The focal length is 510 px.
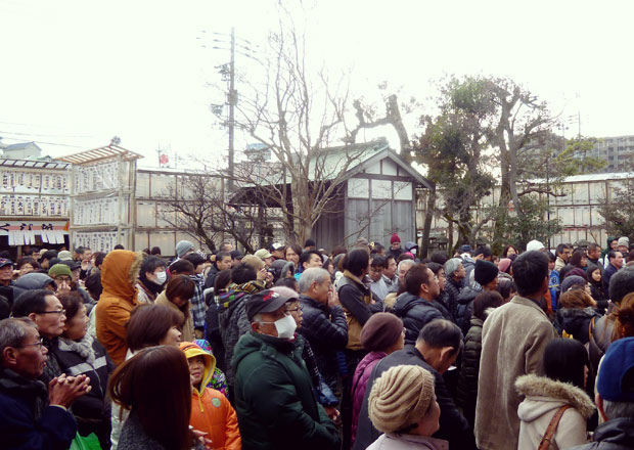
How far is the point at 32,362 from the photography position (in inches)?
103

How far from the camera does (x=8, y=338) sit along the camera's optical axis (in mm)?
2584

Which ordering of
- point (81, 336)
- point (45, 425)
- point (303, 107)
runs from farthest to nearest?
point (303, 107) → point (81, 336) → point (45, 425)

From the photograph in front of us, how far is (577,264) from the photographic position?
27.7 feet

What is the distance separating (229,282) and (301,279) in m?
1.25

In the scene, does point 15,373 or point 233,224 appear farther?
point 233,224

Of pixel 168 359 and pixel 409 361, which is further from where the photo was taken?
pixel 409 361

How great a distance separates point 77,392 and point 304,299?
2.25m

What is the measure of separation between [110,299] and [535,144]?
16.6 meters

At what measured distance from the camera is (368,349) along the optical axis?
3.64m

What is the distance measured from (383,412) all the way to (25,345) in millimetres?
1845

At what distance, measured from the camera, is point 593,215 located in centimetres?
2036

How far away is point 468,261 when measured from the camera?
8852mm

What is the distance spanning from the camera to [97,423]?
3.37 meters

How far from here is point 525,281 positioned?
364cm

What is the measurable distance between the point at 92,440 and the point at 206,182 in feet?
47.9

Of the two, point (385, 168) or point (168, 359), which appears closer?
point (168, 359)

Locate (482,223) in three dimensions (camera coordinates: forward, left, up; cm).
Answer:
(1609, -524, 5)

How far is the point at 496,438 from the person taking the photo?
3578 millimetres

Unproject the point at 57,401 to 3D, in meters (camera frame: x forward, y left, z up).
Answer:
(2.58, 1.32, -0.90)

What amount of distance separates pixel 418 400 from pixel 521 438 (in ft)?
3.74

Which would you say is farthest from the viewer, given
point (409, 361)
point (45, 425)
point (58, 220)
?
point (58, 220)

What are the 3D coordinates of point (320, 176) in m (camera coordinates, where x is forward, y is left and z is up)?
(14.43, -0.10, 1.38)
